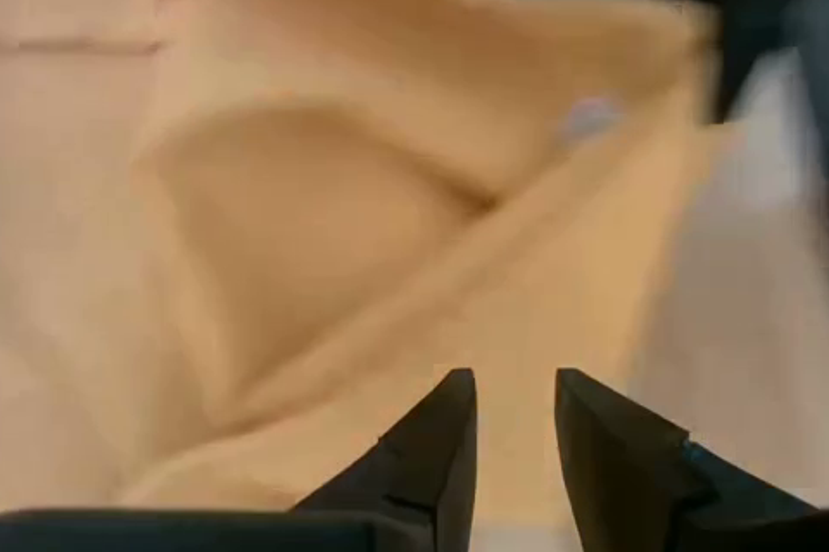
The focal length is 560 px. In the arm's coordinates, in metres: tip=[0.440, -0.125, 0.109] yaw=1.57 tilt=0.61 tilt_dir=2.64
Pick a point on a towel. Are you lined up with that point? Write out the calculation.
Towel: pixel (411, 218)
Going straight down, the gripper lands at: (401, 408)
Error right in the image ≈ -0.001 m
Error up in the image ≈ 0.069 m
Image right, in the arm's axes = (cos(yaw), sin(yaw)) = (cos(1.57), sin(1.57)) = (0.001, 1.000)
Image up, in the arm's axes = (-sin(yaw), cos(yaw)) = (-1.000, 0.001)
Move = error right × image right + error up × image up = -0.001 × (0.001, 1.000) + 0.069 × (-1.000, 0.001) = (-0.069, -0.001) m
Goal = tip + move = (0.440, -0.125) + (-0.069, -0.001) = (0.371, -0.126) m
Length of the move = √((-0.069)² + (-0.001)²) = 0.069 m
Lined up (within 0.02 m)? 0.069 ≥ 0.02, so no
